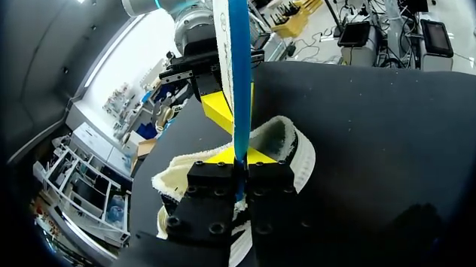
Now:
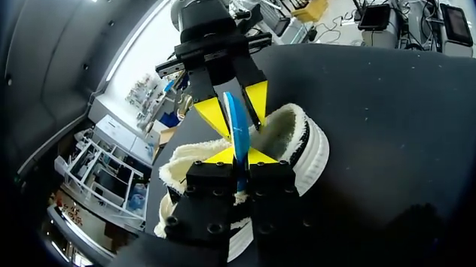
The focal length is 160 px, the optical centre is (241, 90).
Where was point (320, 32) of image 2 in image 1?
[299, 48]
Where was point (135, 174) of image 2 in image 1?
[112, 186]
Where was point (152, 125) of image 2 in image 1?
[129, 135]
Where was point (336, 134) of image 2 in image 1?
[322, 143]
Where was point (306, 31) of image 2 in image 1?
[285, 47]
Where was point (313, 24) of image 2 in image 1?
[292, 40]
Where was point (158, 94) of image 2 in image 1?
[135, 104]
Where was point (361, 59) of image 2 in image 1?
[342, 76]
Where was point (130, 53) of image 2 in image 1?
[110, 60]
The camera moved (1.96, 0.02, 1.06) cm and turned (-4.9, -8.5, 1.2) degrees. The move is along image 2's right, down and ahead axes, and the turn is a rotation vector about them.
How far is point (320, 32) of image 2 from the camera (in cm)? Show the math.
Match in image 1: (299, 48)
Lens distortion: too large to triangulate
Estimated depth ≈ 161.2 cm
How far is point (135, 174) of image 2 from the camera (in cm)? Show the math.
Match in image 1: (112, 186)
Lens distortion: too large to triangulate
Estimated depth ≈ 249.5 cm
